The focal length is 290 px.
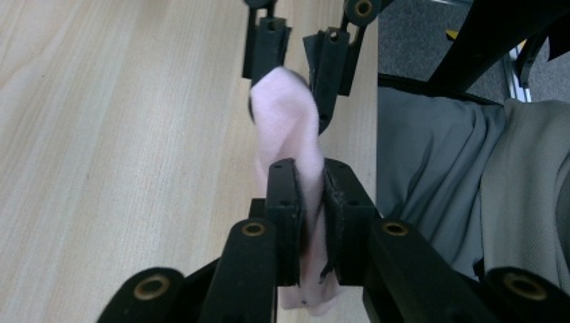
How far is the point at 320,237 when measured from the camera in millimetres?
92

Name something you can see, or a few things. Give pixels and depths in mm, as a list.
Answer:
- pink cloth [287, 128]: 90 mm

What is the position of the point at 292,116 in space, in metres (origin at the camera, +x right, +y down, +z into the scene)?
(0.002, -0.014, 0.088)

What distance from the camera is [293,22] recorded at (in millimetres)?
235

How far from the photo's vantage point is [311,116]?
0.288ft

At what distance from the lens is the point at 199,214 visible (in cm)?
18.5

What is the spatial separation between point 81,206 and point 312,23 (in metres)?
0.212

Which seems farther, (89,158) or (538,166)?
(538,166)

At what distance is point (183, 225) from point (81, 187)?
0.067m

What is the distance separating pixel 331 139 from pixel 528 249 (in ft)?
0.549

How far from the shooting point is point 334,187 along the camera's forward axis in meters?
0.085

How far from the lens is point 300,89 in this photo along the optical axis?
8.6 centimetres

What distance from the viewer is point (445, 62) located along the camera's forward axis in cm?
44.0

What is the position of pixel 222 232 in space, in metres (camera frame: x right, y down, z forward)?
(-0.040, 0.044, 0.184)

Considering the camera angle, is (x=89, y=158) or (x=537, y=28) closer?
(x=89, y=158)

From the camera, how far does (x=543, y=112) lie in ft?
0.873

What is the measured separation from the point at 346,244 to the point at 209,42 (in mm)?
196

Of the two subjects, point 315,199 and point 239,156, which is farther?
point 239,156
